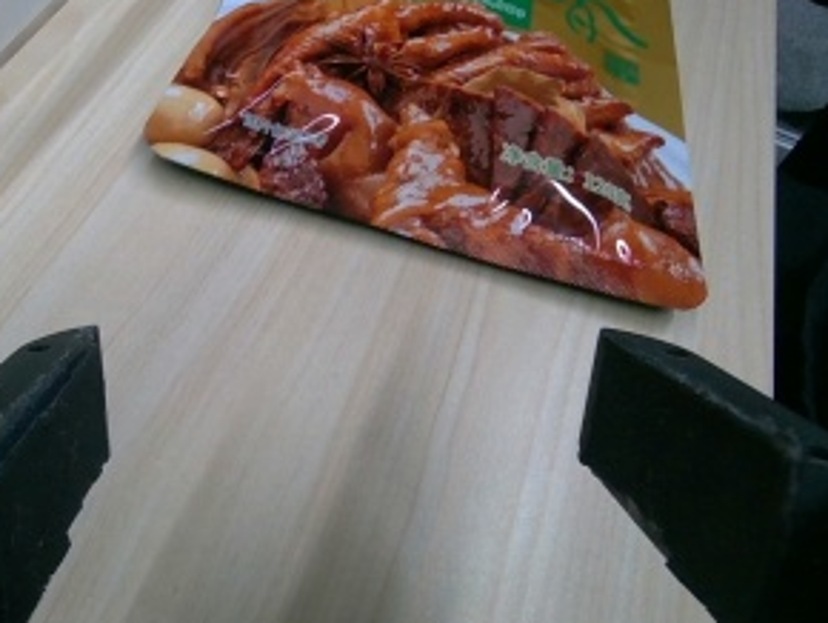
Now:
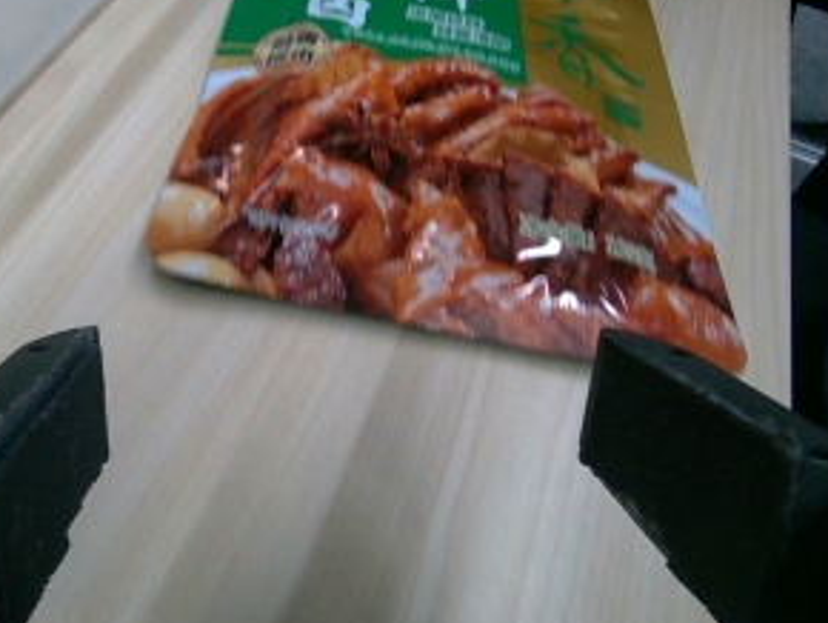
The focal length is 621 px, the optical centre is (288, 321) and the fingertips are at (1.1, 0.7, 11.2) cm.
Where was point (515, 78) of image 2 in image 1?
[519, 23]
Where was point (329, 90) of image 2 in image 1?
[336, 16]
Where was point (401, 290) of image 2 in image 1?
[379, 199]
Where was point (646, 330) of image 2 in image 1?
[613, 259]
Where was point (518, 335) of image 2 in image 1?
[486, 250]
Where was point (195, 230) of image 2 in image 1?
[193, 126]
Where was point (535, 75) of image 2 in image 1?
[539, 23]
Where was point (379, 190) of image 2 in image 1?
[370, 108]
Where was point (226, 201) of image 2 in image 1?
[225, 105]
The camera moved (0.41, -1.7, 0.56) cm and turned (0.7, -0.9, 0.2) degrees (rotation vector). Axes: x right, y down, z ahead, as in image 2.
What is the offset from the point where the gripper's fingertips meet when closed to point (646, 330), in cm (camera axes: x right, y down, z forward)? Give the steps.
Same point in image 1: (613, 259)
Lens distortion: small
Without the rotation = (613, 259) rotated by (-0.7, 0.9, -0.2) degrees = (625, 265)
Disparity in y = 265 - 330 = -65 px
Pixels from centre = 265 - 321 = -56 px
Depth = (focal length * move down - pixels from centre * move ahead) / disparity = (621 * (-1.7) - (-56) * 0.56) / (-65) = (-1055.7 - (-31.36)) / (-65) = -1024.34 / (-65) = 15.8 cm
Right of the camera = (x - centre x) * depth / focal length = (646 - 288) * 15.8 / 621 = 9.1 cm
Down from the camera = (y - centre y) * depth / focal length = (330 - 321) * 15.8 / 621 = 0.2 cm
Offset = (right, down, depth) - fingertips = (9.1, 0.2, 15.8) - (1.1, 0.7, 11.2) = (8.0, -0.5, 4.6) cm
Would closing now pinch that exact spot? no
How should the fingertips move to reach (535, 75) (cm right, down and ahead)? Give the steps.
Same point in image 1: (539, 23)
Lens distortion: small
Without the rotation = (539, 23) rotated by (-0.7, 0.9, -0.2) degrees = (548, 30)
Disparity in y = 30 - 75 = -45 px
Pixels from centre = 30 - 321 = -291 px
Depth = (focal length * move down - pixels from centre * move ahead) / disparity = (621 * (-1.7) - (-291) * 0.56) / (-45) = (-1055.7 - (-162.96)) / (-45) = -892.74 / (-45) = 19.8 cm
Right of the camera = (x - centre x) * depth / focal length = (535 - 288) * 19.8 / 621 = 7.9 cm
Down from the camera = (y - centre y) * depth / focal length = (75 - 321) * 19.8 / 621 = -7.8 cm
Offset = (right, down, depth) - fingertips = (7.9, -7.8, 19.8) - (1.1, 0.7, 11.2) = (6.8, -8.5, 8.6) cm
Would closing now pinch that exact spot? no
